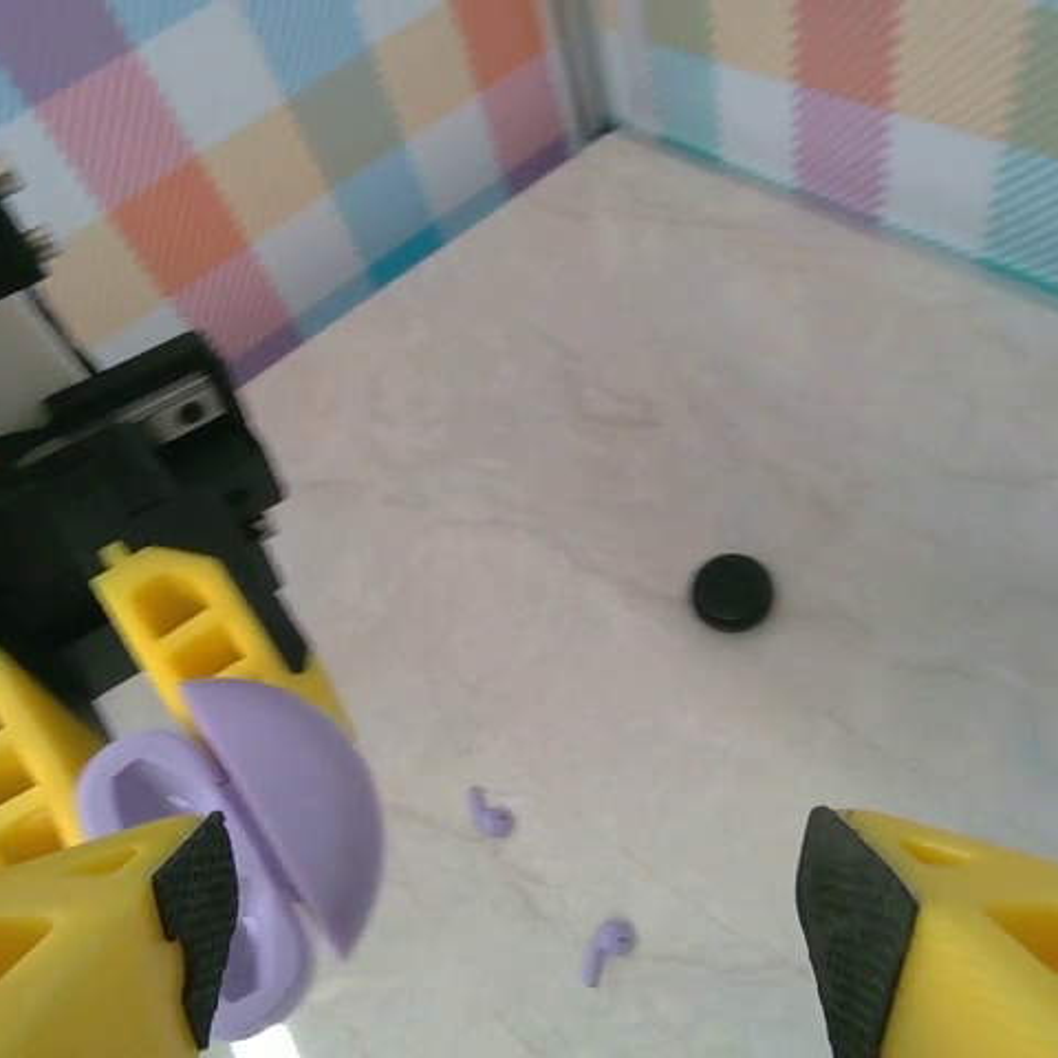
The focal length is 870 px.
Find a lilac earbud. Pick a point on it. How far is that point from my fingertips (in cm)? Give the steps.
Where the fingertips would meet: at (514, 858), depth ≈ 9.3 cm
Lilac earbud: at (616, 937), depth ≈ 41.8 cm
Ahead = object depth - fingertip depth = 41.8 - 9.3 = 32.5 cm
Right of the fingertips ≈ 5.4 cm
Down from the fingertips ≈ 16.2 cm
Distance = sqrt(ahead^2 + right^2 + down^2) = sqrt(32.5^2 + 5.4^2 + 16.2^2) = 36.7 cm
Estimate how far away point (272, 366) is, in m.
0.78
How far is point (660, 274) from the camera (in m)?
0.71
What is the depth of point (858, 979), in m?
0.08
